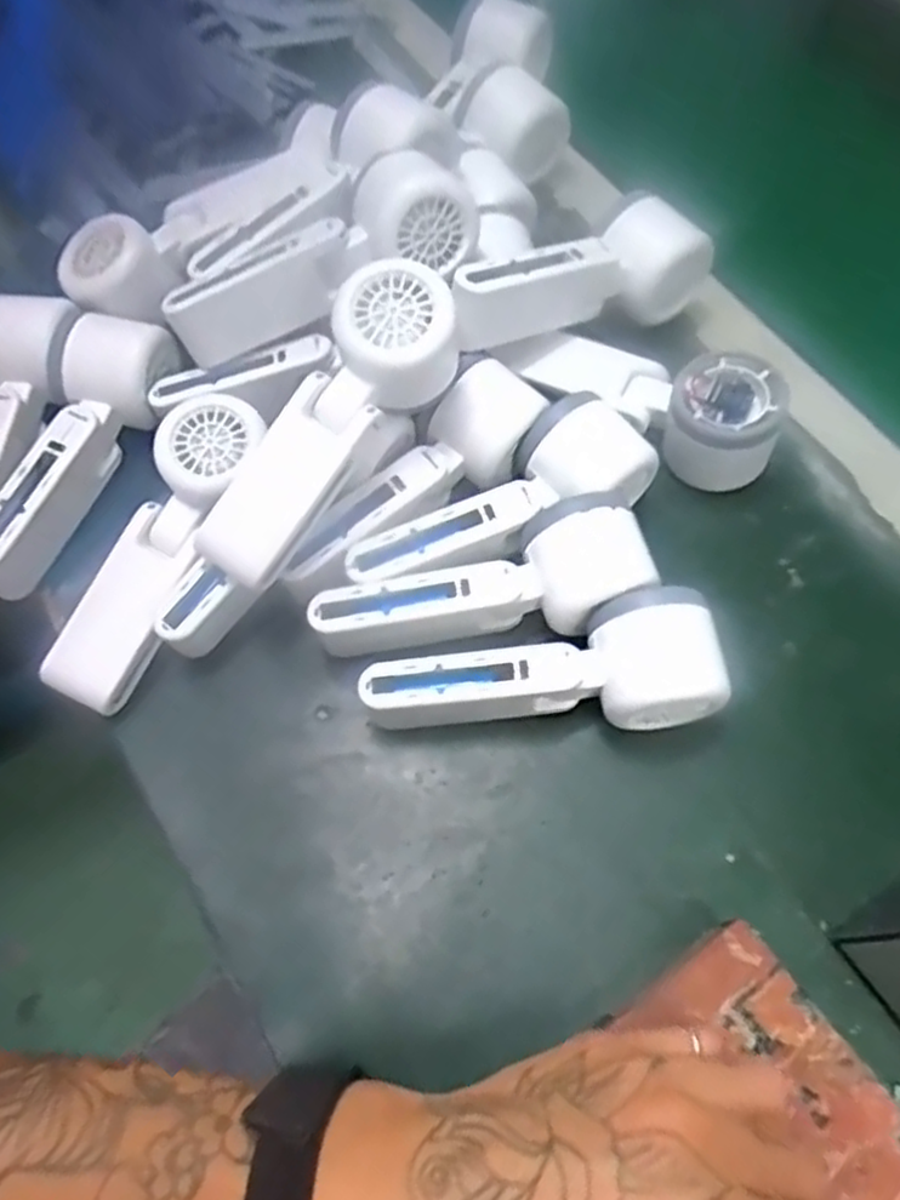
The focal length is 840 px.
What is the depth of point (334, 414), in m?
0.377
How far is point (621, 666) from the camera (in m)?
0.376
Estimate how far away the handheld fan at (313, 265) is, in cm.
44.3
